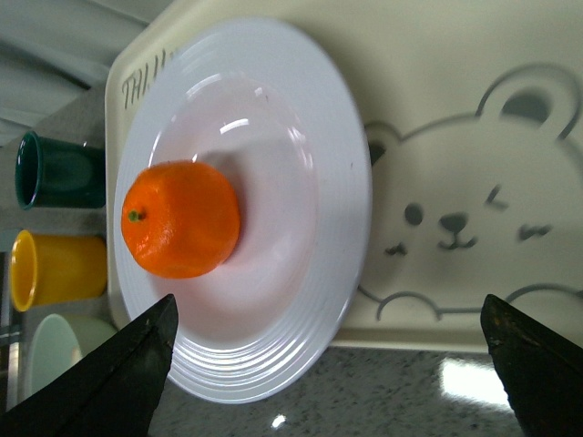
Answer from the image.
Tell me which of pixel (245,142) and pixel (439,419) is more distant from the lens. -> pixel (245,142)
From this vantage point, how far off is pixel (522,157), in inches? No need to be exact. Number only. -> 6
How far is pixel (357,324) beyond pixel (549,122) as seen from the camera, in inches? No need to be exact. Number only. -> 2
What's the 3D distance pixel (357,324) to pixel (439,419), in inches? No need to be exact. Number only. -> 2
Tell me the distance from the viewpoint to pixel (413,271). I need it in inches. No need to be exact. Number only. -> 7
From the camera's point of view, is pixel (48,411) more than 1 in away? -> yes
